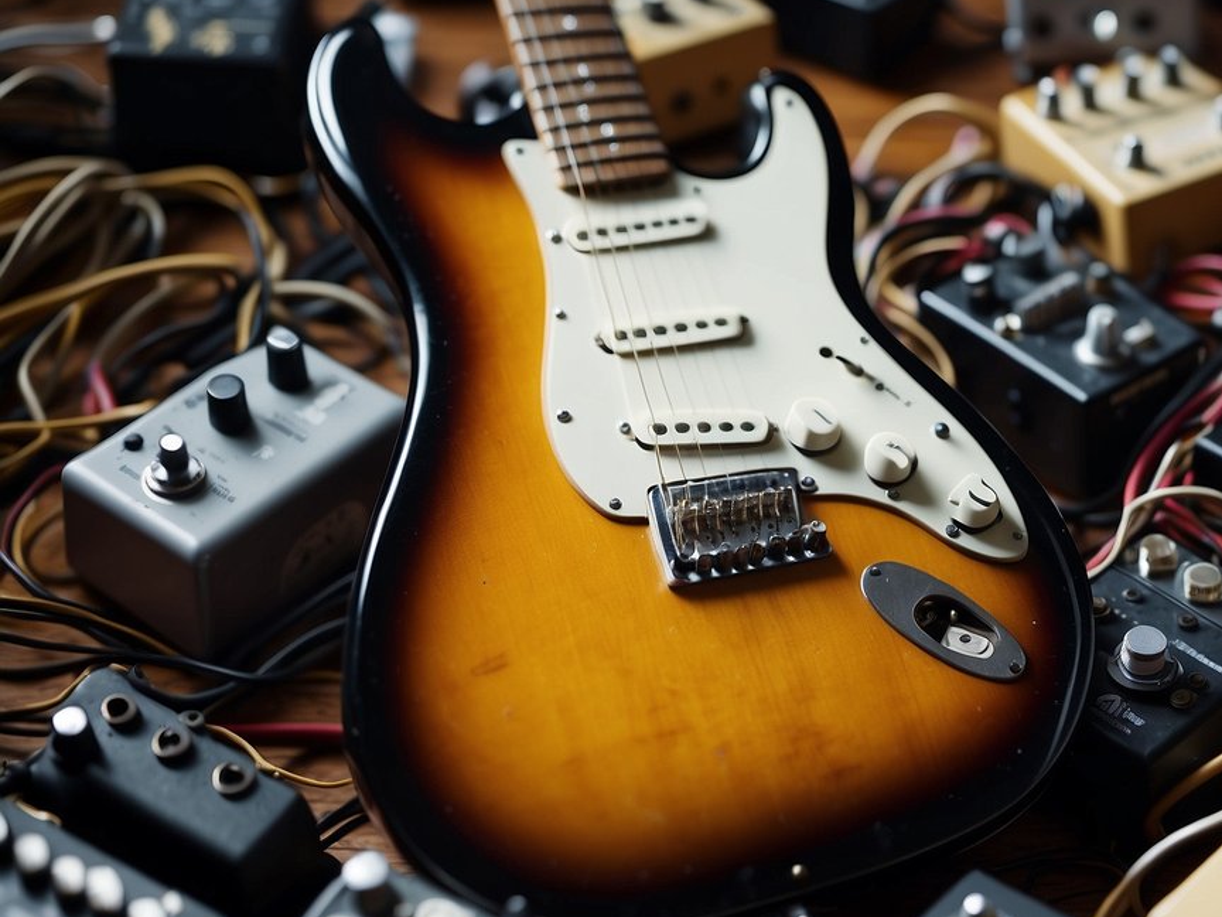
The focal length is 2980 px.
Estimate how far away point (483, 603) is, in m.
1.310
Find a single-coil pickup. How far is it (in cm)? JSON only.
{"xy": [673, 331], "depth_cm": 144.2}
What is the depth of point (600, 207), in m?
1.513
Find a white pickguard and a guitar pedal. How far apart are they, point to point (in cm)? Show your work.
White pickguard: pixel (743, 367), depth ≈ 143.0 cm
Guitar pedal: pixel (234, 493), depth ≈ 143.9 cm
Difference across the image ≈ 25.4 cm
Depth difference = 143.9 - 143.0 = 0.9 cm
Total distance = √(difference across the image² + depth difference²) = √(25.4² + 0.9²) = 25.4 cm
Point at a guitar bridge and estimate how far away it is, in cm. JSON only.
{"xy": [733, 527], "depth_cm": 134.9}
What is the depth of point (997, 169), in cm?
168.2
